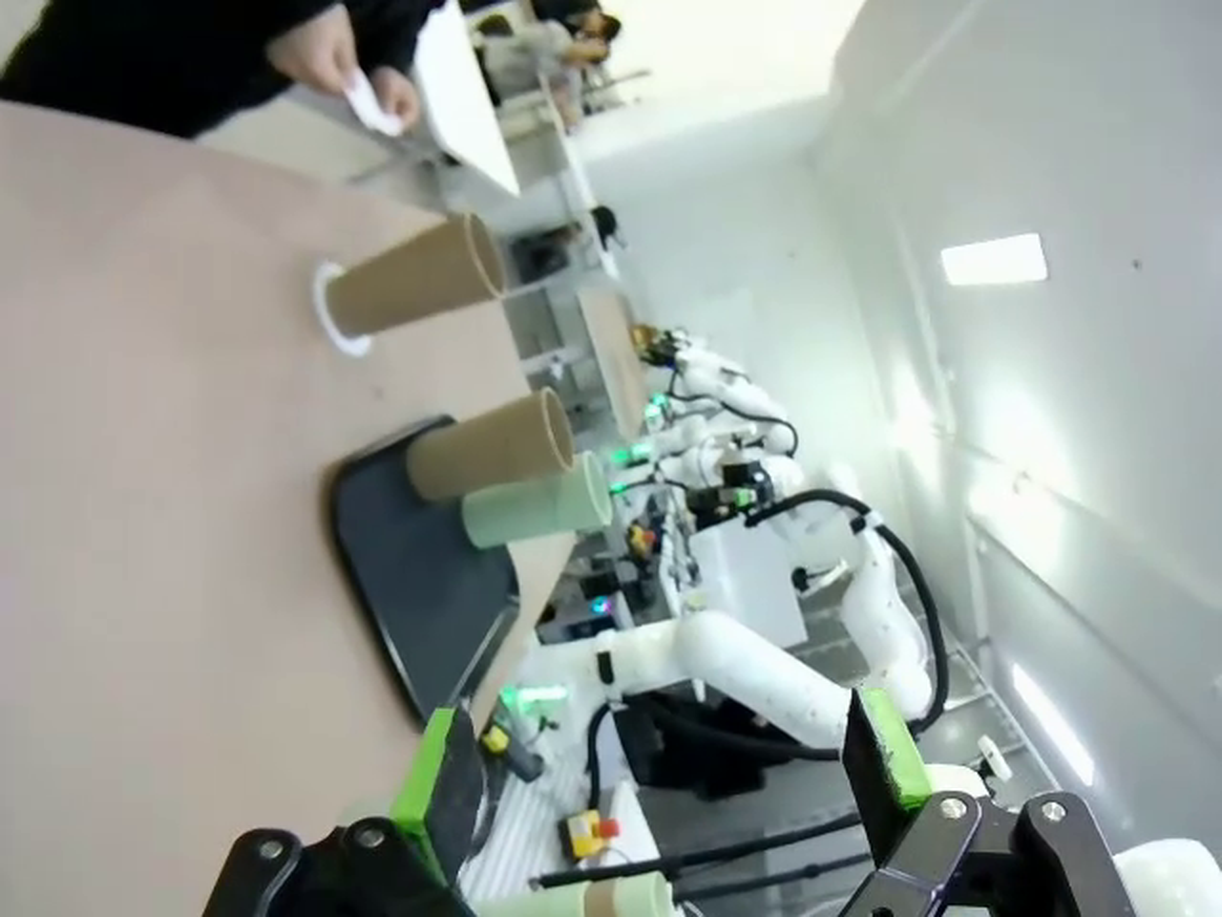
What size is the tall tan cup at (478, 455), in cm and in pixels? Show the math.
Real size: about 17.1 cm
Endpoints: (411, 478), (567, 426)
Size in the image = sqrt((567 - 411)^2 + (478 - 426)^2) = 164 px
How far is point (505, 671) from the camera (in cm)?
78.8
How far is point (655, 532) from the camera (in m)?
2.880
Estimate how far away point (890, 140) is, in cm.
336.2
